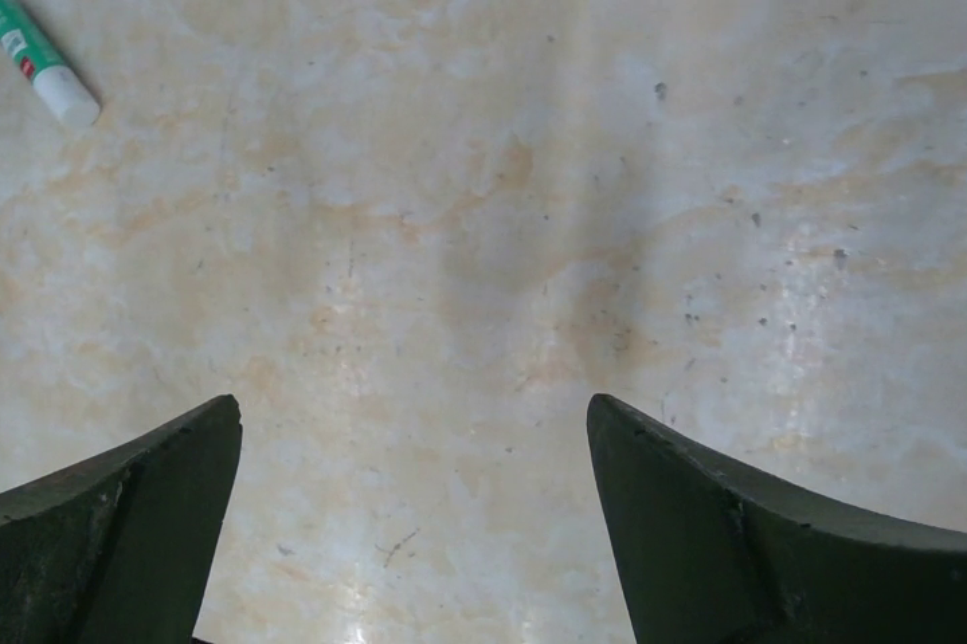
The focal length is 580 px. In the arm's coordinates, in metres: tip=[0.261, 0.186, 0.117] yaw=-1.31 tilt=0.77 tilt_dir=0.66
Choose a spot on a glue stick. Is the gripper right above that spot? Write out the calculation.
Glue stick: pixel (27, 46)
Spot straight below the gripper: (504, 336)
Gap right in the picture ≈ -0.229 m
Gap up in the picture ≈ 0.130 m
Picture right, in the arm's axes = (cos(yaw), sin(yaw)) = (cos(-1.31), sin(-1.31)) = (0.258, -0.966)
Picture up, in the arm's axes = (-sin(yaw), cos(yaw)) = (0.966, 0.258)
Move = gap right · picture right + gap up · picture up = -0.229 · (0.258, -0.966) + 0.130 · (0.966, 0.258) = (0.066, 0.255) m
Target = tip + move = (0.261, 0.186) + (0.066, 0.255) = (0.327, 0.441) m
Length of the move = √(0.066² + 0.255²) = 0.263 m
Lined up (within 0.02 m)? 0.263 ≥ 0.02, so no
